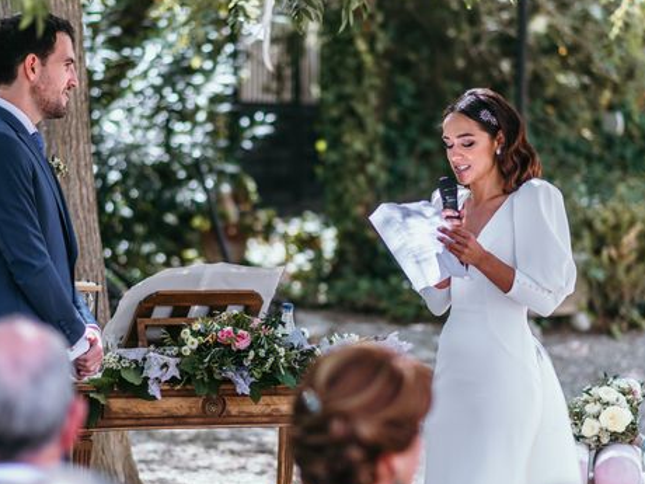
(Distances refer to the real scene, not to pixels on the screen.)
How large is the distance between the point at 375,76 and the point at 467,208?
13.8 meters

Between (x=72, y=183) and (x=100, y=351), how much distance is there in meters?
3.22

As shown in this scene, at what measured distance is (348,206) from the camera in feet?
70.1

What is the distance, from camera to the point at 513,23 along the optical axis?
21679 mm

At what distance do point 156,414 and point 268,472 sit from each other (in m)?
4.35

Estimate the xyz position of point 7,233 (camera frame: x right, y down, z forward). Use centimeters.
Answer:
(-91, -2, 699)

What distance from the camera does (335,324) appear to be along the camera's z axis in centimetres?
1962

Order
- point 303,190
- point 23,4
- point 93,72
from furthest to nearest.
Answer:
1. point 303,190
2. point 93,72
3. point 23,4

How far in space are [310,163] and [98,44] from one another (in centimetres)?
574

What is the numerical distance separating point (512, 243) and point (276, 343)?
4.13 feet

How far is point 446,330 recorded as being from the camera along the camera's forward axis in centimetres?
750

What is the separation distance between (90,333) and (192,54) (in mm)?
12548

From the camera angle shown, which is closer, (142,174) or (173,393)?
(173,393)

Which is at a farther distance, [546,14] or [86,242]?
[546,14]

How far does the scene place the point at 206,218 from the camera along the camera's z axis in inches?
806

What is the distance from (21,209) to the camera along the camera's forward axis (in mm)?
7035

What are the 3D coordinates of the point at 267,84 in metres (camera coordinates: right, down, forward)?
(-0.58, -1.65, 25.45)

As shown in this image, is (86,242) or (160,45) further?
(160,45)

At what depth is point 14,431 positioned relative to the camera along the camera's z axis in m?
3.75

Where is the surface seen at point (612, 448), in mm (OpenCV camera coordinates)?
(1033, 735, 8608)

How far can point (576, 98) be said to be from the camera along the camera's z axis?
71.5 feet

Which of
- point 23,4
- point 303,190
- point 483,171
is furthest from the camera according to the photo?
point 303,190

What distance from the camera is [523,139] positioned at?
745 cm
